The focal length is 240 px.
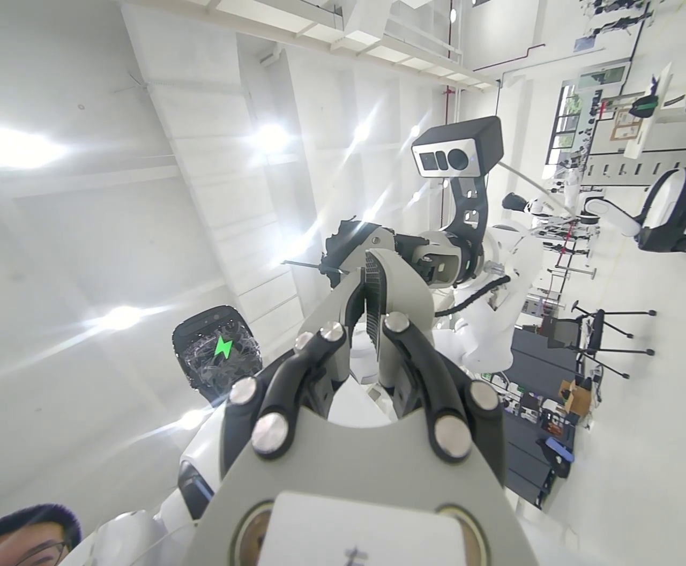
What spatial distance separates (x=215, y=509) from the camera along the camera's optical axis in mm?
51

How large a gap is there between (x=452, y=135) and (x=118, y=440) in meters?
4.10

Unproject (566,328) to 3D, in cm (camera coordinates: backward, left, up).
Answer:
(-245.7, -208.5, -65.9)

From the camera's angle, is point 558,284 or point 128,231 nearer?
point 128,231

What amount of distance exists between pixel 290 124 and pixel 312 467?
3549 mm

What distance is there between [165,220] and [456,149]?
3121mm

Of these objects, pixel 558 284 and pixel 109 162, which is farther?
pixel 558 284

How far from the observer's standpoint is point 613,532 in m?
1.28

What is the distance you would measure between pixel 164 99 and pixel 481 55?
592.4 centimetres

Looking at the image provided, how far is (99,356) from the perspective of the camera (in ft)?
7.42

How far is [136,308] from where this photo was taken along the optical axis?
236.6cm

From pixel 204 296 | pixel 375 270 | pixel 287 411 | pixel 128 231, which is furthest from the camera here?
pixel 204 296

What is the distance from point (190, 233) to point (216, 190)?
613 mm

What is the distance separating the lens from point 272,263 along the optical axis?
315.5 centimetres

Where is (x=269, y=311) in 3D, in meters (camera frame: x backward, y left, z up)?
(-3.317, 1.307, -0.646)

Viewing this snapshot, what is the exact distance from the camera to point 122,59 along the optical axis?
78.39 inches

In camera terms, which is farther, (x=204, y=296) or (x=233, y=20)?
(x=204, y=296)

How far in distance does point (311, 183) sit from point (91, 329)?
263.7 cm

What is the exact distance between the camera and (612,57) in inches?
157.17

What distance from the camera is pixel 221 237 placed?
2568 mm

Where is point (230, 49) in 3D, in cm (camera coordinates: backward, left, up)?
(-225.4, 126.0, 203.1)

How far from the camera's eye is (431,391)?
0.07m

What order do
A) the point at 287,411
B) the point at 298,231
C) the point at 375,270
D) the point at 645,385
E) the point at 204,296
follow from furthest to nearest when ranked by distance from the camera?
the point at 298,231
the point at 204,296
the point at 645,385
the point at 375,270
the point at 287,411
